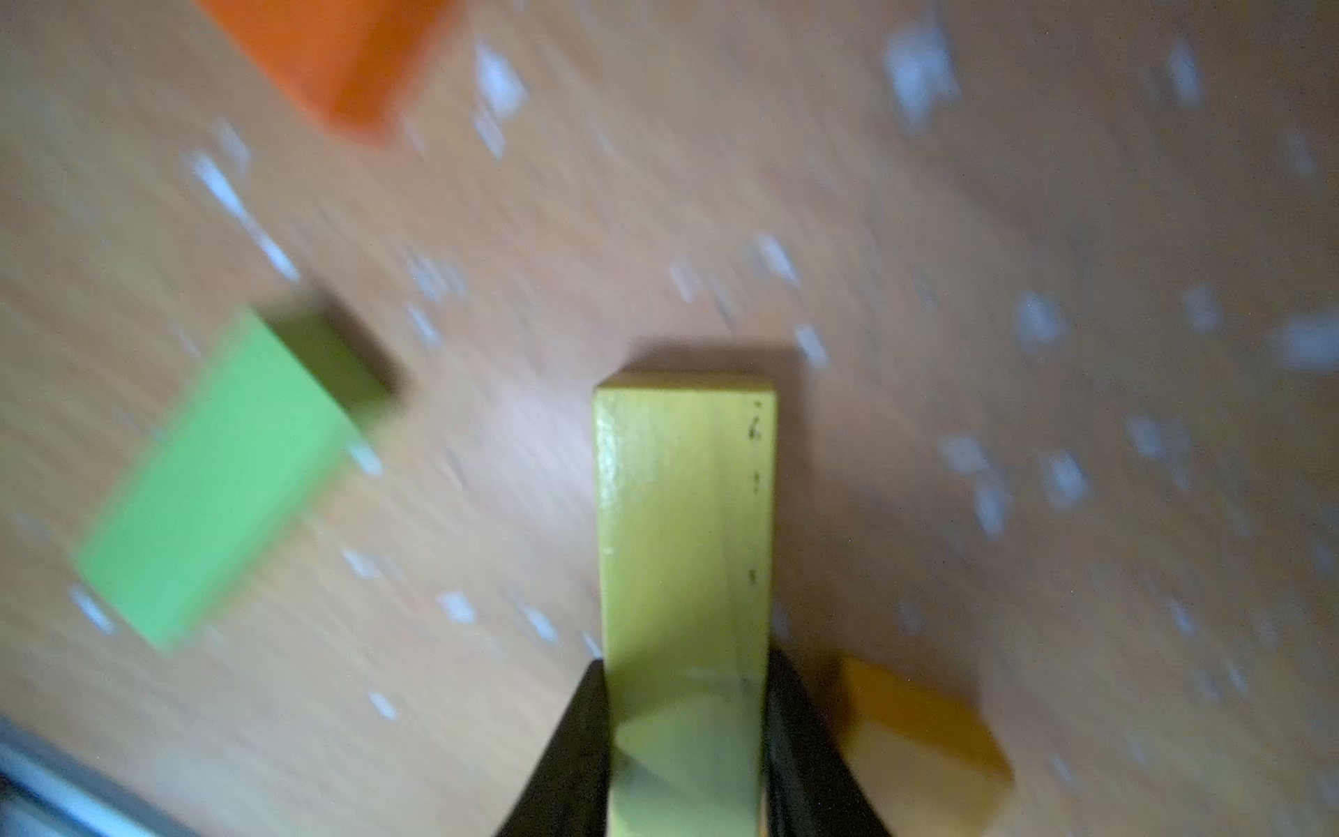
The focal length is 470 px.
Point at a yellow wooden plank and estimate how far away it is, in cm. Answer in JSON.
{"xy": [685, 431], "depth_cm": 7.2}
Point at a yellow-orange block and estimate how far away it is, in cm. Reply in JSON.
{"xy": [923, 754], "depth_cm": 7.9}
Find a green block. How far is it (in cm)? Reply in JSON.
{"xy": [290, 396], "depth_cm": 8.2}
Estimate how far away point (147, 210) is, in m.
0.091
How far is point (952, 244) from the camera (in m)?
0.074
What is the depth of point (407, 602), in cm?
10.4
